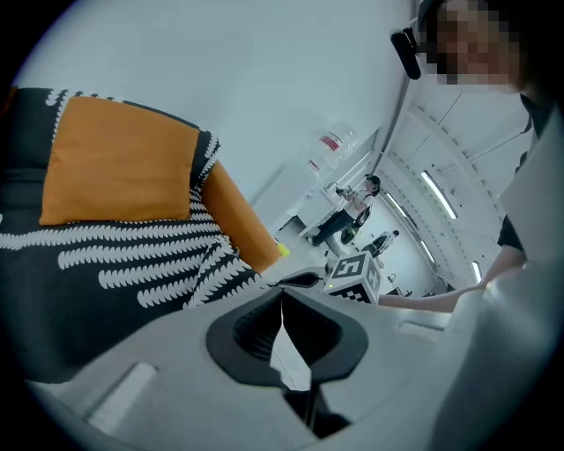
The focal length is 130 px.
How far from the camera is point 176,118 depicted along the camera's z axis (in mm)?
394

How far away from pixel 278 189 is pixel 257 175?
0.726 feet

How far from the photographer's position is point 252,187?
3.834ft

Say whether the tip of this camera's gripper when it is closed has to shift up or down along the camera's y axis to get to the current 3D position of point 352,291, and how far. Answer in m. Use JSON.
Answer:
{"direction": "down", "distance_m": 0.042}

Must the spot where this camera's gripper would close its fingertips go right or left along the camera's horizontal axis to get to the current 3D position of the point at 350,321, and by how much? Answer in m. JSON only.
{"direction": "right", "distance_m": 0.026}

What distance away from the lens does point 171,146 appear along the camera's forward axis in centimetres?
36.0

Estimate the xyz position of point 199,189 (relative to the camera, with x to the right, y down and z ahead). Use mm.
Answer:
(-459, -188, 662)

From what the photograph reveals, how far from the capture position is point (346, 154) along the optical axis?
1.006m

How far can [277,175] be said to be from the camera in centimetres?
125.0

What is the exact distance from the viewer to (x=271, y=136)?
0.848 m

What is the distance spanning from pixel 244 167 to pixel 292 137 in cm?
45.7

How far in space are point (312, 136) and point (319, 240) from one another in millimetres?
1736

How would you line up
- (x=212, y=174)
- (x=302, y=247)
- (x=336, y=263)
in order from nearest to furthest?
1. (x=336, y=263)
2. (x=212, y=174)
3. (x=302, y=247)

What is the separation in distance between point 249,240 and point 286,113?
86.6 cm

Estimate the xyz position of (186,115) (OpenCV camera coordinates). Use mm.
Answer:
(-450, -509, 442)

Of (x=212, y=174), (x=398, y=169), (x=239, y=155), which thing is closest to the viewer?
(x=212, y=174)

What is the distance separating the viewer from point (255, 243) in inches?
20.60

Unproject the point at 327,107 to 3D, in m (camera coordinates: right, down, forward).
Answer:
(0.380, -0.966, 0.870)

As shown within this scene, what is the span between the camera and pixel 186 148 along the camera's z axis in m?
0.419

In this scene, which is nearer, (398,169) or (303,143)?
(303,143)

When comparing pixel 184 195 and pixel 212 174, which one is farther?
pixel 212 174

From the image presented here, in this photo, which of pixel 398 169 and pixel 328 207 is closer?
pixel 328 207

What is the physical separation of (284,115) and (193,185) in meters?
0.733

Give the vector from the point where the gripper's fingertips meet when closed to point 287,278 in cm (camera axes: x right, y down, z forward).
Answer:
(0.5, 7.4, 18.0)

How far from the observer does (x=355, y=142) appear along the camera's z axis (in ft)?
3.122

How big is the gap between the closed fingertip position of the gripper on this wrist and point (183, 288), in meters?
0.403

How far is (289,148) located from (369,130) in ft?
5.313
